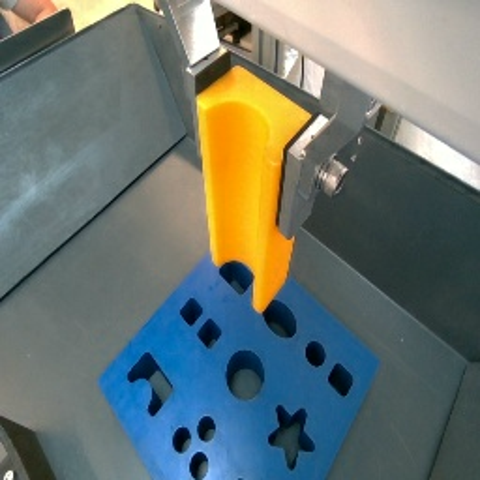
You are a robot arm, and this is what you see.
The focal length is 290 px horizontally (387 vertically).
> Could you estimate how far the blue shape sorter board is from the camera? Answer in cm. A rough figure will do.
32 cm.
